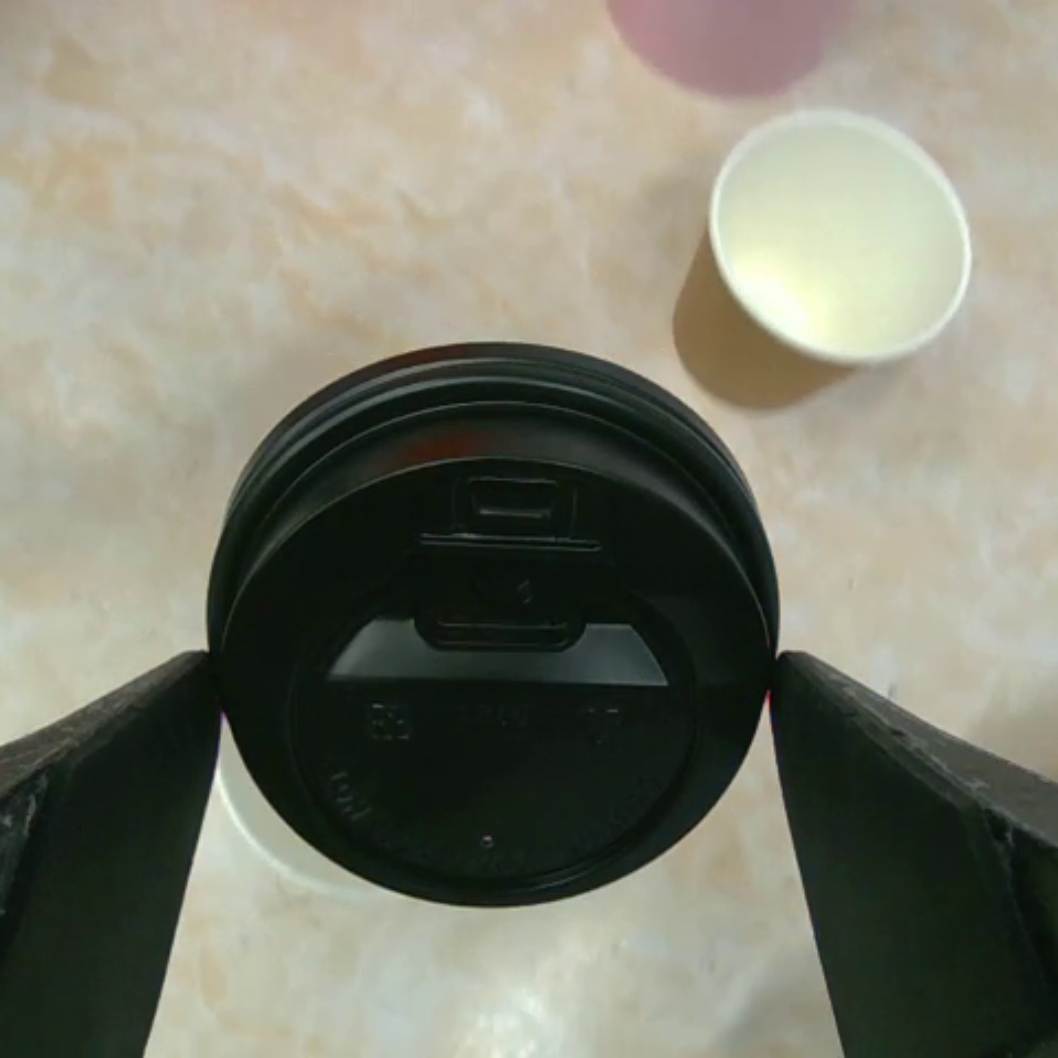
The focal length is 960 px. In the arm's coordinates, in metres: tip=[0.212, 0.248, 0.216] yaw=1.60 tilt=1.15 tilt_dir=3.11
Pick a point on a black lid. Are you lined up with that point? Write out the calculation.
Black lid: at (497, 596)
Spot straight below the gripper: (495, 666)
Gap right in the image ≈ -0.002 m
Gap up in the image ≈ 0.006 m
Image right, in the arm's axes = (cos(yaw), sin(yaw)) = (cos(1.60), sin(1.60)) = (-0.029, 1.000)
Image up, in the arm's axes = (-sin(yaw), cos(yaw)) = (-1.000, -0.029)
Move = gap right × image right + gap up × image up = -0.002 × (-0.029, 1.000) + 0.006 × (-1.000, -0.029) = (-0.006, -0.002) m
Goal = tip + move = (0.212, 0.248) + (-0.006, -0.002) = (0.206, 0.246) m
Length of the move = √((-0.006)² + (-0.002)²) = 0.006 m
Lined up (within 0.02 m)? 0.006 < 0.02, so yes
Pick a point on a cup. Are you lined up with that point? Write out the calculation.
Cup: at (840, 252)
Spot straight below the gripper: (495, 666)
Gap right in the image ≈ 0.142 m
Gap up in the image ≈ 0.172 m
Image right, in the arm's axes = (cos(yaw), sin(yaw)) = (cos(1.60), sin(1.60)) = (-0.029, 1.000)
Image up, in the arm's axes = (-sin(yaw), cos(yaw)) = (-1.000, -0.029)
Move = gap right × image right + gap up × image up = 0.142 × (-0.029, 1.000) + 0.172 × (-1.000, -0.029) = (-0.176, 0.137) m
Goal = tip + move = (0.212, 0.248) + (-0.176, 0.137) = (0.036, 0.385) m
Length of the move = √((-0.176)² + 0.137²) = 0.223 m
Lined up (within 0.02 m)? 0.223 ≥ 0.02, so no
